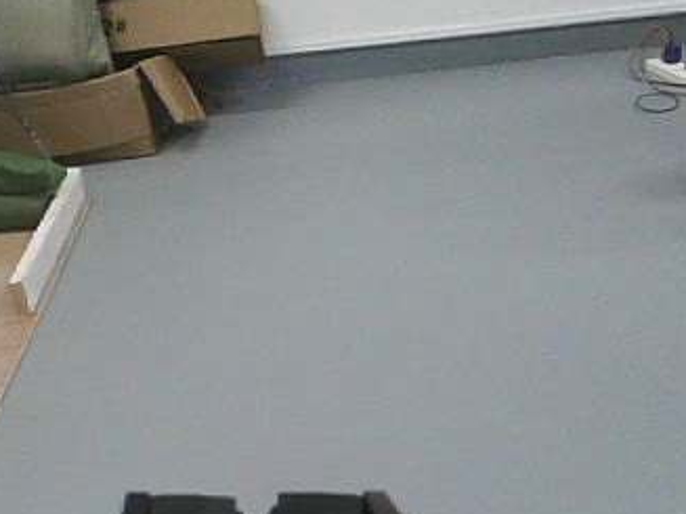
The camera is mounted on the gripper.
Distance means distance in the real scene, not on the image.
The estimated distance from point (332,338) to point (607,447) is fifty-seven centimetres.
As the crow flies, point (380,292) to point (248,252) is thirty-eight centimetres.
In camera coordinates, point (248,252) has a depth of two hundred thirty-five centimetres.
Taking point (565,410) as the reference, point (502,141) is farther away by one hundred fifteen centimetres.
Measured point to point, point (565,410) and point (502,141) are one hundred twenty-eight centimetres apart.
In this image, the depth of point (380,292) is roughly two hundred thirteen centimetres.
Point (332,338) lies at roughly one hundred ninety-eight centimetres from the camera.
